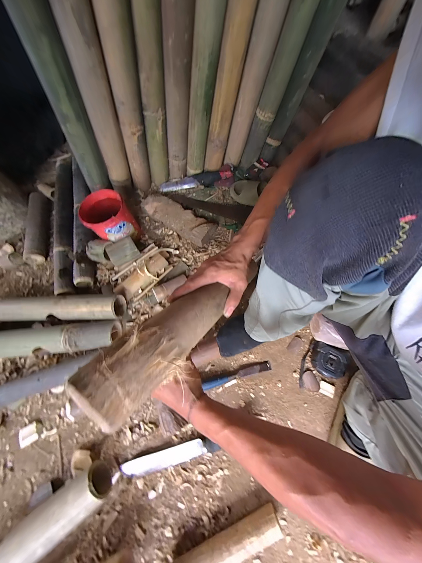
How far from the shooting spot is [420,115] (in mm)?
195

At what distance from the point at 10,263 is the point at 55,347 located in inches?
16.06

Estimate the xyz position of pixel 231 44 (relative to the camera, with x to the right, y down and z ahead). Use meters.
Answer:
(0.057, -0.654, 0.528)

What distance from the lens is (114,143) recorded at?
2.032 ft

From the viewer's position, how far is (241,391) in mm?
524

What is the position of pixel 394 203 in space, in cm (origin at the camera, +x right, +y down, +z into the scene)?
(11.5, -4.9, 12.0)

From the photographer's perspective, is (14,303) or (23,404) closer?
(23,404)

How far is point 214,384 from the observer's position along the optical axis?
51.9 cm

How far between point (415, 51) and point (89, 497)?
816 millimetres

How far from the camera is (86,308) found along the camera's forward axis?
21.65 inches

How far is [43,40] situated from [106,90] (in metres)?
0.119

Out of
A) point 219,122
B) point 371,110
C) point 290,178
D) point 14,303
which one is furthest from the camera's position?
point 219,122

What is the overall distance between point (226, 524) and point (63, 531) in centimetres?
33.8

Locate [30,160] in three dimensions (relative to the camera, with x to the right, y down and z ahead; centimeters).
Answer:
(-89.5, -60.3, 95.0)

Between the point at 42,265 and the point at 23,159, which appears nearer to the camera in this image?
the point at 42,265

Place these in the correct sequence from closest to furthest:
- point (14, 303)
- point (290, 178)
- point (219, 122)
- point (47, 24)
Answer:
point (290, 178) → point (47, 24) → point (14, 303) → point (219, 122)

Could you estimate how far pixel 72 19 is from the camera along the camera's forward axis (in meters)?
0.375

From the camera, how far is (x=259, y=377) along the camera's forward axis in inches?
21.18

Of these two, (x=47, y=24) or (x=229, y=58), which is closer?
(x=47, y=24)

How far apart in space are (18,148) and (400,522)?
153.5cm

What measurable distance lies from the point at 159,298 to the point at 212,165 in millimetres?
604

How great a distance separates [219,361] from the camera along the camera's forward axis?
1.829 ft

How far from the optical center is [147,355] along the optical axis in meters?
0.212
